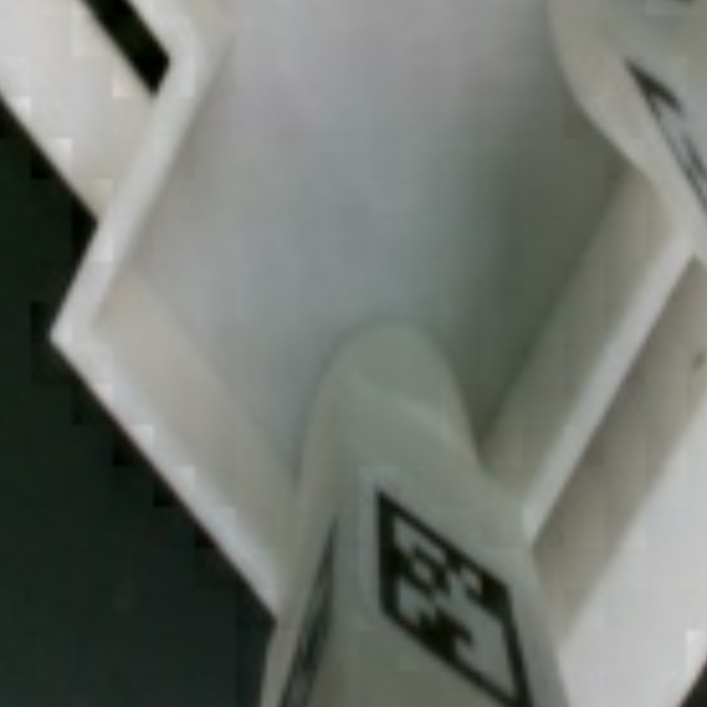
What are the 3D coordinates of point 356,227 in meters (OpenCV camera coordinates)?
(0.000, -0.012, 0.140)

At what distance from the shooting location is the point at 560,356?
0.131 metres

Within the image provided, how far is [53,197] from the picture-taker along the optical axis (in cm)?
14.5

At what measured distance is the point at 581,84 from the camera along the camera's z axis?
0.409 feet

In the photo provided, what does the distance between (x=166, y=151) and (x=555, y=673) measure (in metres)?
0.066

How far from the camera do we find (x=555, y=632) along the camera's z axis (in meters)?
0.129

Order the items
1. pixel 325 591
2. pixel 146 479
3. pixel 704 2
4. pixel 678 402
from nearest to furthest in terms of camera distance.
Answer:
1. pixel 704 2
2. pixel 325 591
3. pixel 678 402
4. pixel 146 479

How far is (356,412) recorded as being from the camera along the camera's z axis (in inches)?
4.36

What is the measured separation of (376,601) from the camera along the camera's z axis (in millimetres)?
82

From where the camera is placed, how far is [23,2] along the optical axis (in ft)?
0.396

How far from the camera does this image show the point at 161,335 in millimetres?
135

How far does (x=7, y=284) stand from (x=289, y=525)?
0.185ft

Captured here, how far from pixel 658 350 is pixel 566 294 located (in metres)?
0.017

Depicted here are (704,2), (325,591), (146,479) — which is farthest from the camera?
(146,479)

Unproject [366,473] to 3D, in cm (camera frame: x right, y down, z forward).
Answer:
(0.2, 0.8, 10.0)

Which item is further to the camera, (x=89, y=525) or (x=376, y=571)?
(x=89, y=525)

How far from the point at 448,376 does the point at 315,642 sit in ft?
0.193

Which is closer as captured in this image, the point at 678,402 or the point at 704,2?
the point at 704,2

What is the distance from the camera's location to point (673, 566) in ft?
0.405

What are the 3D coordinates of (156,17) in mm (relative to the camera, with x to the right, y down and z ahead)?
(-26, -25, 111)

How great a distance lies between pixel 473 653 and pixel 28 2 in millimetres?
83

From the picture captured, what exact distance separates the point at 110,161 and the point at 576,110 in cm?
7.5
